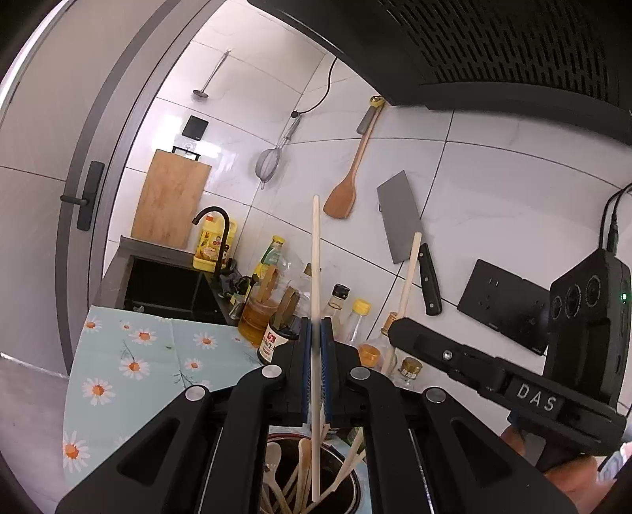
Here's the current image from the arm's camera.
[INFO] the surface at (329,407) depth (from camera): 67 mm
[INFO] camera range to the surface at (355,297): 518 mm
[INFO] real distance the surface at (430,178) to the surface at (347,95): 504 mm
